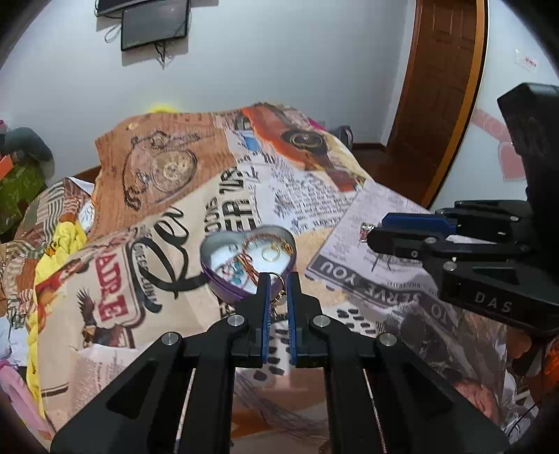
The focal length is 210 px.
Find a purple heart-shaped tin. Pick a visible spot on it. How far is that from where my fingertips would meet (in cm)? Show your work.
Where the fingertips would meet: at (279, 280), depth ~ 13.1 cm
Purple heart-shaped tin: at (223, 286), depth ~ 18.1 cm
Ahead = object depth - fingertip depth = 18.1 - 13.1 = 5.0 cm
Right of the fingertips ~ -5.0 cm
Down from the fingertips ~ 2.0 cm
Distance = sqrt(ahead**2 + right**2 + down**2) = sqrt(5.0**2 + (-5.0)**2 + 2.0**2) = 7.3 cm
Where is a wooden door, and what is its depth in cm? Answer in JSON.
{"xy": [436, 87], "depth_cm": 117.3}
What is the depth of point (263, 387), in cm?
12.5
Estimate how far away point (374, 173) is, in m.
1.712
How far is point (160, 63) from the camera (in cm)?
84.0
